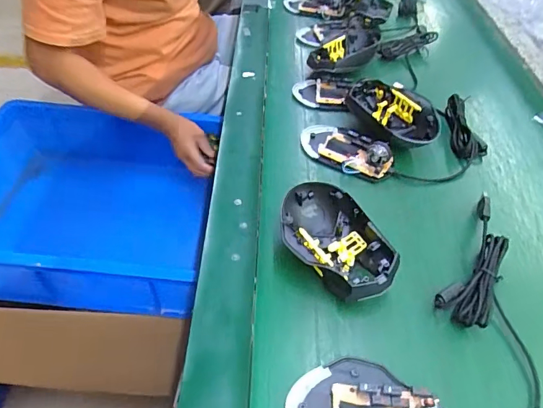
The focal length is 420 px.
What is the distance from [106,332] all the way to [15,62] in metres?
1.785

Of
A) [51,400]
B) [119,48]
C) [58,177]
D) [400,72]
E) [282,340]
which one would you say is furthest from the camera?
[51,400]

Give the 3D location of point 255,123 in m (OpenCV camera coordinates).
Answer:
(-0.020, -0.101, 0.521)

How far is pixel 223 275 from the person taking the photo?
0.371 meters

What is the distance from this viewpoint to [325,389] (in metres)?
0.306

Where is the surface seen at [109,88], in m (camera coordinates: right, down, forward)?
(-0.285, -0.203, 0.728)

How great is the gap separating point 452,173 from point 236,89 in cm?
30.1

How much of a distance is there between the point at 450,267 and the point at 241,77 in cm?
38.1

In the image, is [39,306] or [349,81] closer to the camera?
[349,81]

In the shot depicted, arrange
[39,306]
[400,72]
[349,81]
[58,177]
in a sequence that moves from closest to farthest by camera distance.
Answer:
[349,81] → [400,72] → [39,306] → [58,177]

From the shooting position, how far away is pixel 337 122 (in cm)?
52.5

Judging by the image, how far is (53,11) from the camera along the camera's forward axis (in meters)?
0.619

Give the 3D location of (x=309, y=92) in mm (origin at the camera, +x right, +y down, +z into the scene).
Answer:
(51, -151, 565)

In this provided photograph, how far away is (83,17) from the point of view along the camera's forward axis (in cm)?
66.4

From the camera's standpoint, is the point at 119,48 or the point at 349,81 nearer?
the point at 349,81

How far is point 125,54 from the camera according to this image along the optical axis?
79.9cm

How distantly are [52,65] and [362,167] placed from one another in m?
0.546

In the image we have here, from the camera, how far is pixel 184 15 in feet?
2.709

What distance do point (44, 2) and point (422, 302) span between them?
0.665 meters

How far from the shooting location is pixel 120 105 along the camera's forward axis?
0.760 meters

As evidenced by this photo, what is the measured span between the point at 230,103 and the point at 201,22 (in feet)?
1.261

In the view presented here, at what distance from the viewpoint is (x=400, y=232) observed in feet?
1.351

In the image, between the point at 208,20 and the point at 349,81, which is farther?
the point at 208,20
